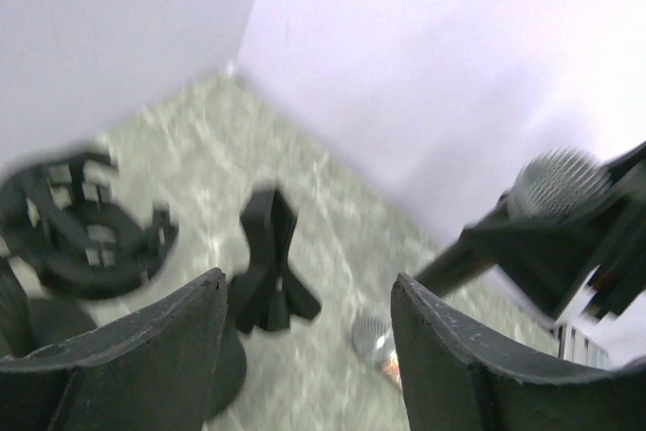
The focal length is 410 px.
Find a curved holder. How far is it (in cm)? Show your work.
Pixel: (87, 268)
Endpoints: (19, 169), (142, 282)
Size in pixels = sqrt((142 - 19)**2 + (282 - 169)**2) = 167 px
True size ~ 9.9 cm
Distance from the camera = focal length * true size / size in pixels = 410 * 9.9 / 167 = 24.3 cm
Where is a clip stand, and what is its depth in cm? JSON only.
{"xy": [268, 294], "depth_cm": 21.1}
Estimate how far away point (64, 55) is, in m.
0.38
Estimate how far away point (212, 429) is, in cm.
38.5
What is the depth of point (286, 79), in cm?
65.3
